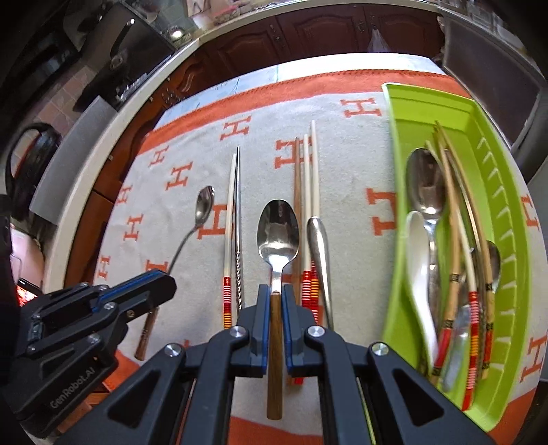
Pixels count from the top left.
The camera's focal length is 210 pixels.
[request] Estimate the distance from the camera to pixel (127, 231). Measure in centimeters. A rough figure will do.
[reply] Approximately 28 centimetres
[request] Estimate the distance from the camera to pixel (280, 264). Measure in centimeters. A rough figure will do.
[reply] Approximately 13 centimetres
[request] Estimate the distance from the camera to the half-filled green tray seen at (402, 308). Measure in centimeters. A rough figure will do.
[reply] Approximately 12 centimetres
[request] Estimate the distance from the camera to the wooden-handled spoon seen at (278, 232). Measure in centimeters. A rough figure will do.
[reply] Approximately 14 centimetres
[request] Estimate the distance from the camera to pixel (111, 175). Measure in centimeters. A rough figure will do.
[reply] Approximately 38 centimetres
[request] Estimate the distance from the camera to pixel (315, 307). Measure in centimeters. A rough figure will do.
[reply] Approximately 15 centimetres
[request] I'd like the distance from the camera to pixel (224, 294). Measure in centimeters. A rough figure will do.
[reply] Approximately 18 centimetres
[request] How far into the scene is pixel (149, 245), counting from the camera in centimeters? A rough figure will do.
[reply] Approximately 25 centimetres
